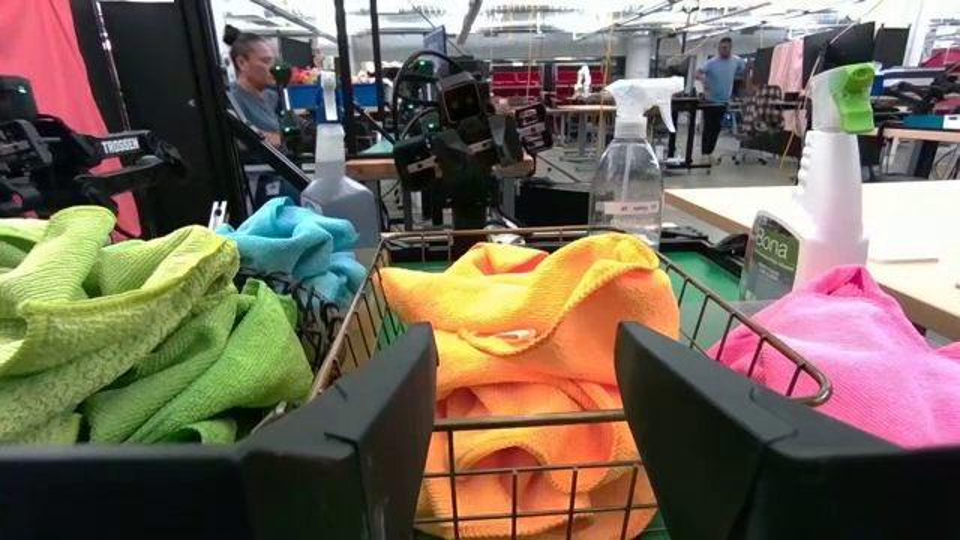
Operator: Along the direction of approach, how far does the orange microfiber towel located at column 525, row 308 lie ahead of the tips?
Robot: 0.183 m
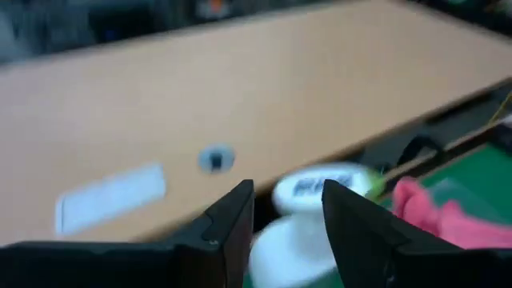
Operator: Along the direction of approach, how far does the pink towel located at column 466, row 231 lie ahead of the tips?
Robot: 0.194 m
